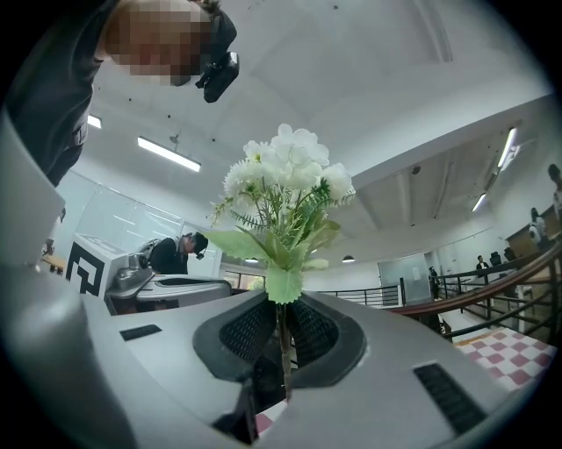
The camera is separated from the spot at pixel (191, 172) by eight feet.
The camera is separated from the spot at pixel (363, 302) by fourteen feet.
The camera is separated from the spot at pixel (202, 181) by nine feet.
